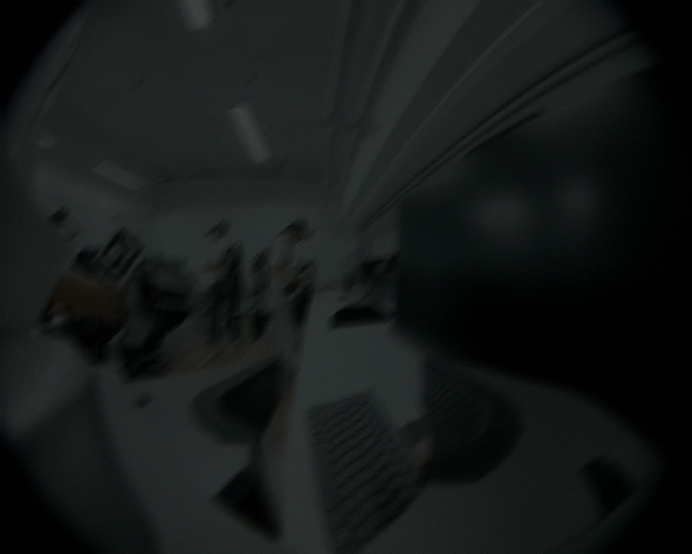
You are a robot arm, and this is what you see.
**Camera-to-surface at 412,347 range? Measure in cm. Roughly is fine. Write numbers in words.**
Thirty centimetres

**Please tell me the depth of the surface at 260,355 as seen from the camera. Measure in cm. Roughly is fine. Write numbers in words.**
One hundred eighty-nine centimetres

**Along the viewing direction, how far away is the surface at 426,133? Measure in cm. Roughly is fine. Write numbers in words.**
Seventy-four centimetres

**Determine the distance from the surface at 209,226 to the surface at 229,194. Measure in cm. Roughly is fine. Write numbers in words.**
Ninety-one centimetres

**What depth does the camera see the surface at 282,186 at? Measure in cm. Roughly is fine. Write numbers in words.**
Three hundred fifty-nine centimetres

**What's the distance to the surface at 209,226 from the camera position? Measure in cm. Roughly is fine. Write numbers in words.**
Three hundred twenty-three centimetres

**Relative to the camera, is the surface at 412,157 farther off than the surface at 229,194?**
No

